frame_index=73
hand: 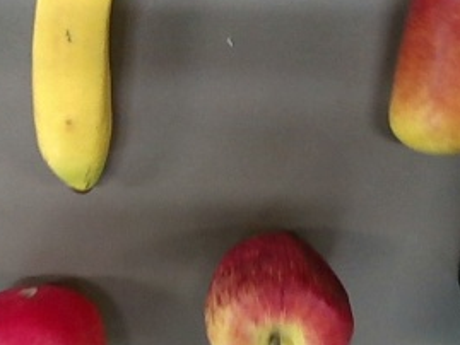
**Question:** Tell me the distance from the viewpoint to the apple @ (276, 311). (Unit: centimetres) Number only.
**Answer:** 29.5

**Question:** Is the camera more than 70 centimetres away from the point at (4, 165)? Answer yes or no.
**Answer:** No.

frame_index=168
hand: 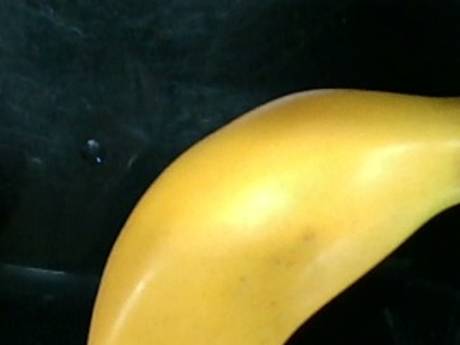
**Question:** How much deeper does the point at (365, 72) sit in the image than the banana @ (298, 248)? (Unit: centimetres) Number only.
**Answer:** 11.9

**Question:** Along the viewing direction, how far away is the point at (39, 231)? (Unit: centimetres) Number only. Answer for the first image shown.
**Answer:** 34.9

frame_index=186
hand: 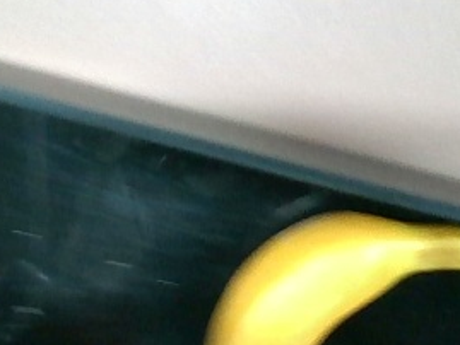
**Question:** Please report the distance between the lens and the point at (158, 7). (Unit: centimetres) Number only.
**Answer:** 26.3

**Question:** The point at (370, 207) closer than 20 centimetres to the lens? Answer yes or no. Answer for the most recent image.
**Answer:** No.

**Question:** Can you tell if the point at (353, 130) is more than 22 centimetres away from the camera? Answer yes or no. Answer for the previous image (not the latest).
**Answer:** No.

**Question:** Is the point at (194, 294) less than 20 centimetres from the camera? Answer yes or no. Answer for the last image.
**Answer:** No.

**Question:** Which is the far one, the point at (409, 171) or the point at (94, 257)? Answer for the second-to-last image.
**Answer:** point at (94, 257)

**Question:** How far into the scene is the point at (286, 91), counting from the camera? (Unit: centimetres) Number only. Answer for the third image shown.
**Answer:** 26.8

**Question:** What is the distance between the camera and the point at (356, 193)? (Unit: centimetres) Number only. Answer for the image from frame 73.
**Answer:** 33.6

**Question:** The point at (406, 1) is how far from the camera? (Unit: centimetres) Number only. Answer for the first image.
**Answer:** 29.9

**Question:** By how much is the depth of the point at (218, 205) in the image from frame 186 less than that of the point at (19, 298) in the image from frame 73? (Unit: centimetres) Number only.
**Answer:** 4.7

